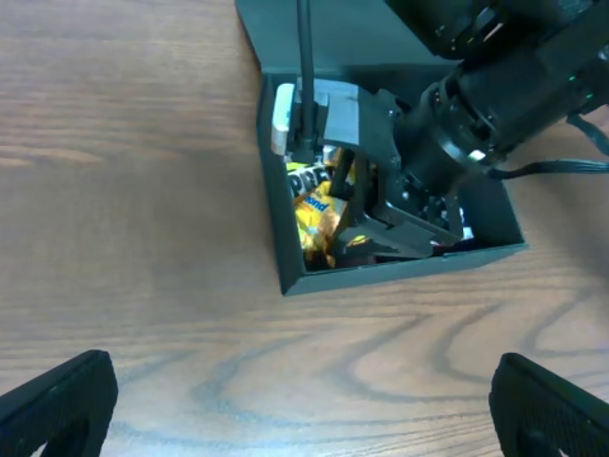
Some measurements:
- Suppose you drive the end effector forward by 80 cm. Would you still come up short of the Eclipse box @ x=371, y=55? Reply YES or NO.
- NO
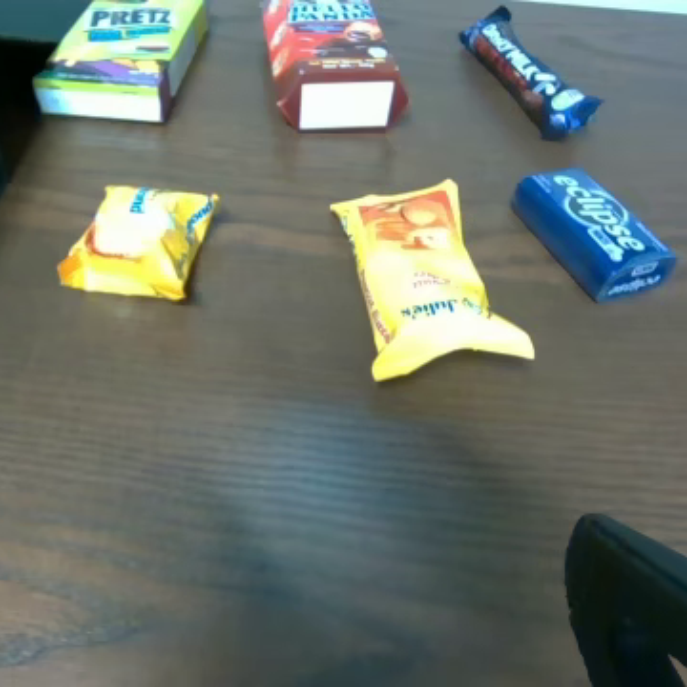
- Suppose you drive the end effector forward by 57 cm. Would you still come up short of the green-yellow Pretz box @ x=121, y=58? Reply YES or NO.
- NO
